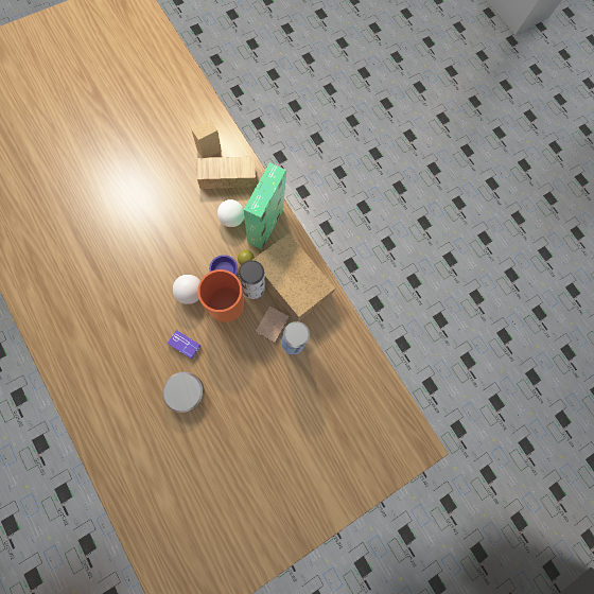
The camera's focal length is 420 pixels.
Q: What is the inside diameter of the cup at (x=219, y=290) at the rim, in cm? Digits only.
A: 8.1
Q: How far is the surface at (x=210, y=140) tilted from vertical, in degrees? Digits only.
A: 1
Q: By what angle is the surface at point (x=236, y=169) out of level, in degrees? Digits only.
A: 0
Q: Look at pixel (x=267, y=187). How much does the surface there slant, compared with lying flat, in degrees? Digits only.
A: 0
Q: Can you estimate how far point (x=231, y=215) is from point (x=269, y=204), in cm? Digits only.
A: 14.7
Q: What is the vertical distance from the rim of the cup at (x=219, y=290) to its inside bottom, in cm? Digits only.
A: 12.1
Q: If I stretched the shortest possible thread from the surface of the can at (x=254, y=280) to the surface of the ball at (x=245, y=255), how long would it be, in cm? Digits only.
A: 2.4
